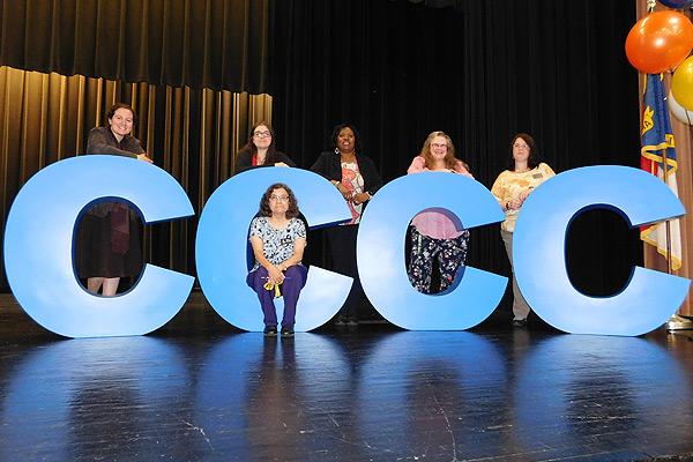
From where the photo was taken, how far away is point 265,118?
6.74m

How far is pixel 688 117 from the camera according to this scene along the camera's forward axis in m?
3.41

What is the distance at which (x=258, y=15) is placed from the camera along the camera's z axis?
6395 millimetres

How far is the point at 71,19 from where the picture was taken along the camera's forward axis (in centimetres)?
569

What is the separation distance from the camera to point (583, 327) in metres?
3.09

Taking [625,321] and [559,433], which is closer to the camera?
[559,433]

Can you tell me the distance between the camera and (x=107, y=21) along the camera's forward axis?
5793 millimetres

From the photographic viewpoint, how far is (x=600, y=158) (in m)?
4.45

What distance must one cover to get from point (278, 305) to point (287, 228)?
0.41 meters

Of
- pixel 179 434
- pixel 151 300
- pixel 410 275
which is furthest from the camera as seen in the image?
pixel 410 275

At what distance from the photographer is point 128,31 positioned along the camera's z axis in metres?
5.89

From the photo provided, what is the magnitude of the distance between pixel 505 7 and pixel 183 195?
3.66 metres

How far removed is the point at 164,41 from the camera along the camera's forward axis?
234 inches

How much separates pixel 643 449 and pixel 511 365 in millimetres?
940

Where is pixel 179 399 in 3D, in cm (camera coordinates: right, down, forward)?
(-46, 46, 166)

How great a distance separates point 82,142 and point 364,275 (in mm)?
4259

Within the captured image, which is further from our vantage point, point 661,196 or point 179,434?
point 661,196

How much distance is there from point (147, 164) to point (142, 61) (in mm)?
3388

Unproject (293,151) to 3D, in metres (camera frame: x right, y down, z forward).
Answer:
(-0.54, -0.81, 6.18)

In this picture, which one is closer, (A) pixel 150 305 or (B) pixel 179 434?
(B) pixel 179 434

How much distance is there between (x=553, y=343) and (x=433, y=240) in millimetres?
959

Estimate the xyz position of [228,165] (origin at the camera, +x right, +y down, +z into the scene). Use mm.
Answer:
(-1302, -718, 6617)

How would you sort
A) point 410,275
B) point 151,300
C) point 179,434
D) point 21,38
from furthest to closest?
1. point 21,38
2. point 410,275
3. point 151,300
4. point 179,434
